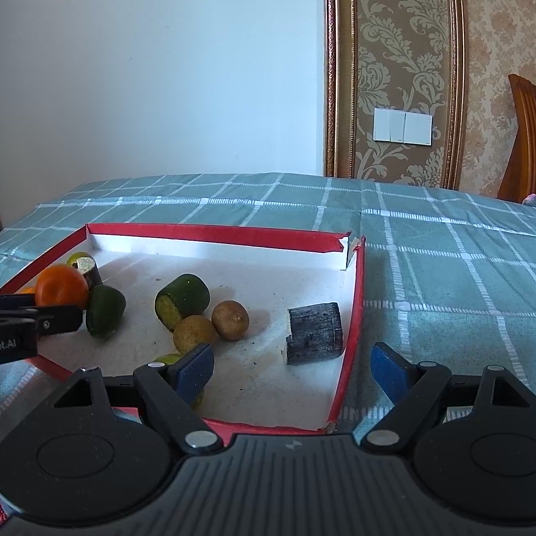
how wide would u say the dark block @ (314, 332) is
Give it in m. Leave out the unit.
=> 0.03
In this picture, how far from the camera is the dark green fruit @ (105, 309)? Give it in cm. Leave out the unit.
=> 19
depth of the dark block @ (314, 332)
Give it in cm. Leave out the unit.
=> 17
